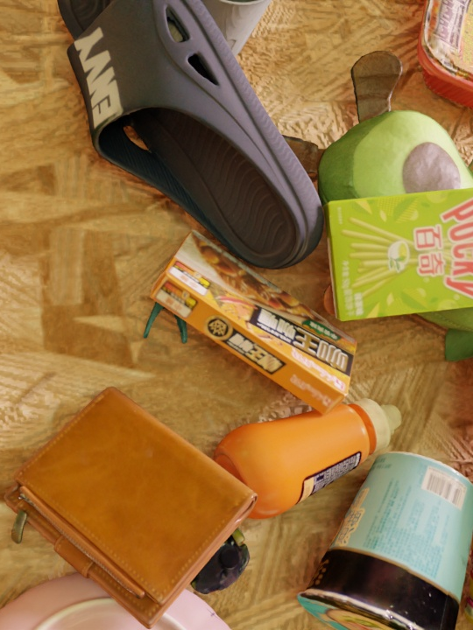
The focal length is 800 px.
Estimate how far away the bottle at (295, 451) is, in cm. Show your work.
Opposite edges: (249, 517), (400, 424)
Actual size: about 12.9 cm
Apparent size = sqrt((400 - 249)^2 + (517 - 424)^2) = 177 px
Distance = focal length * actual size / apparent size = 800 * 12.9 / 177 = 58.3 cm
